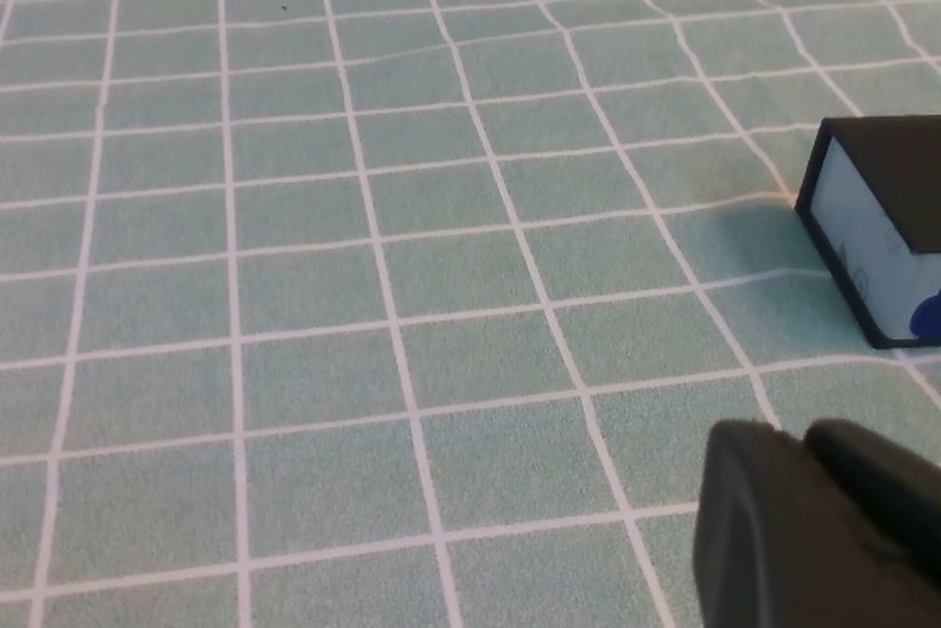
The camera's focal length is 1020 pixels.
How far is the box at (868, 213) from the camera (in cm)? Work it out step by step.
True span ≈ 7.1 cm
Endpoints: (868, 119), (868, 338)
Span in the image = 338 - 119 = 219 px
Distance = focal length × true span / span in the image = 1020 × 7.1 / 219 = 33.1 cm
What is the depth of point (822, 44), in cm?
43.3
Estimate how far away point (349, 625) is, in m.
0.236
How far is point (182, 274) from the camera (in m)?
0.331
